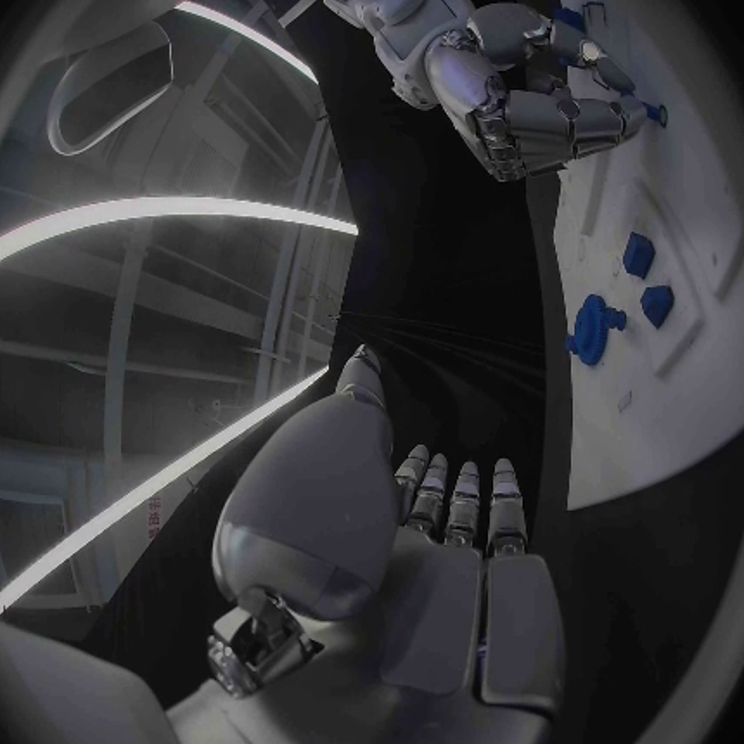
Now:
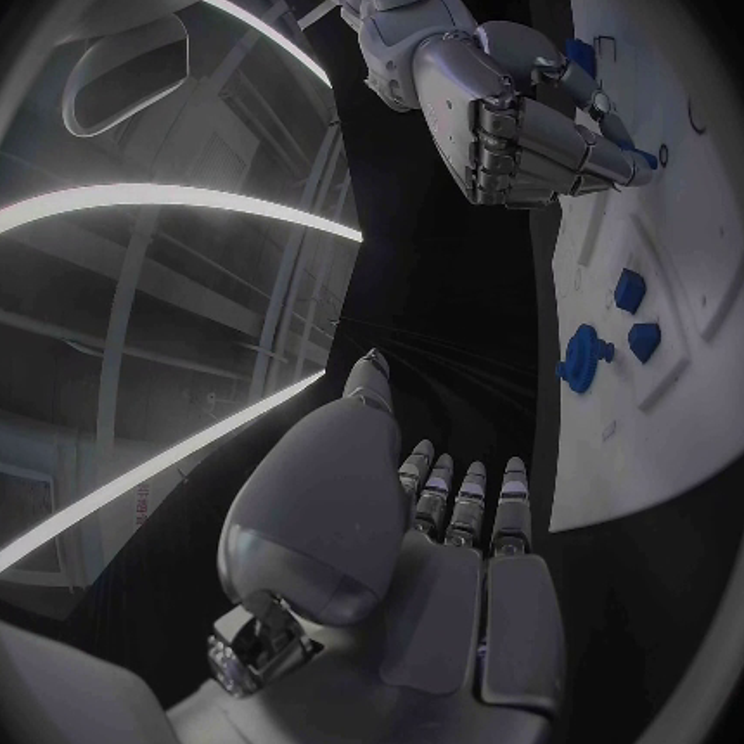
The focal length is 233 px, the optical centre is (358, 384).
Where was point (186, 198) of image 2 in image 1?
[178, 208]
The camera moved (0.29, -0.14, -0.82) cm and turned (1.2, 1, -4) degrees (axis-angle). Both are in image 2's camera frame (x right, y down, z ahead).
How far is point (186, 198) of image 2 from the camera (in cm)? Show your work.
Match in image 1: (178, 208)
Lens distortion: too large to triangulate
Depth: about 106.3 cm
